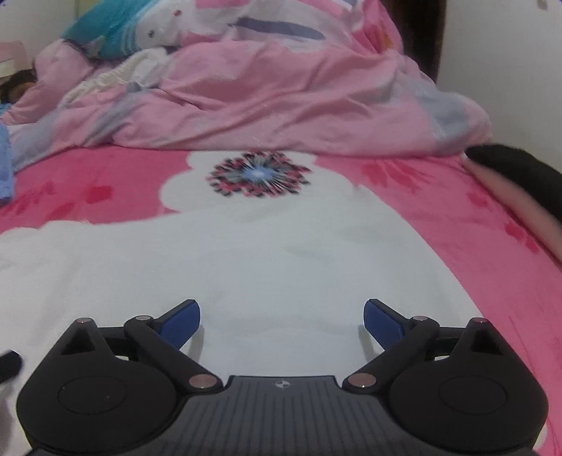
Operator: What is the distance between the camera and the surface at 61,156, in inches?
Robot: Somewhere near 17.1 inches.
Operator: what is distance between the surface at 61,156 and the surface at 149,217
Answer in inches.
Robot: Looks like 15.5 inches.
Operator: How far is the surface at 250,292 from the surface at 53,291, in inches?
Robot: About 6.7 inches apart.
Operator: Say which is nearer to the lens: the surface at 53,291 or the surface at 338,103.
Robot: That's the surface at 53,291.
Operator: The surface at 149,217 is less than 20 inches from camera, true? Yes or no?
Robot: yes
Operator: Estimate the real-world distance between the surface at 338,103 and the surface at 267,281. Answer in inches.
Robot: ~13.9 inches
